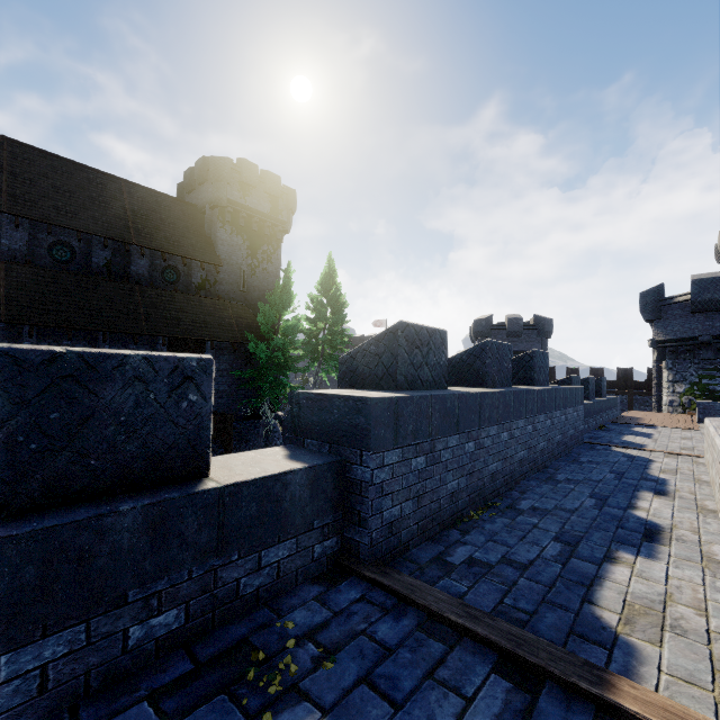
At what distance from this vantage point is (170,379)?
107 inches

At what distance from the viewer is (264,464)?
3373 millimetres

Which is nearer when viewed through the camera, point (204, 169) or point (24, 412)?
point (24, 412)

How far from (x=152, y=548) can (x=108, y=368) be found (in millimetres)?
1223

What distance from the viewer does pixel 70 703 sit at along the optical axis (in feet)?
6.70

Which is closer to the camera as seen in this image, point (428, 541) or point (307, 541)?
point (307, 541)

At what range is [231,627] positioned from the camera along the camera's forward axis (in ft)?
8.79

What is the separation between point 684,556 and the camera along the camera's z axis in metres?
3.96

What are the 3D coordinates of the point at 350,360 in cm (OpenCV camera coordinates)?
(-15, 1, 559)

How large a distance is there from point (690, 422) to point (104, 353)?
72.9 feet

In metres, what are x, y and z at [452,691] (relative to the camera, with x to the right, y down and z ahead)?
(0.57, 2.03, 2.20)

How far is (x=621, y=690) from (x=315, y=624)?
1.99 m

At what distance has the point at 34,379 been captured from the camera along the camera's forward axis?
2.14m

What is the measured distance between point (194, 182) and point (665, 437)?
34.7 meters

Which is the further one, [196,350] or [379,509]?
[196,350]

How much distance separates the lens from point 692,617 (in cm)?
295

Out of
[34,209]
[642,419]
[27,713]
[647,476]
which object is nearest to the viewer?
[27,713]

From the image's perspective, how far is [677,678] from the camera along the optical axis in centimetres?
233

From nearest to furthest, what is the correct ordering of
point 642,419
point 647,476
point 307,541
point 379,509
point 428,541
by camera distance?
1. point 307,541
2. point 379,509
3. point 428,541
4. point 647,476
5. point 642,419

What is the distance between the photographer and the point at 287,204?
105 feet

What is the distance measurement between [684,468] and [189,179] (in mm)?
35103

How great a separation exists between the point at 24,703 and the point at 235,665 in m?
1.08

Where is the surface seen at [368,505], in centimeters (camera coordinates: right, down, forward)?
(8, 141, 349)
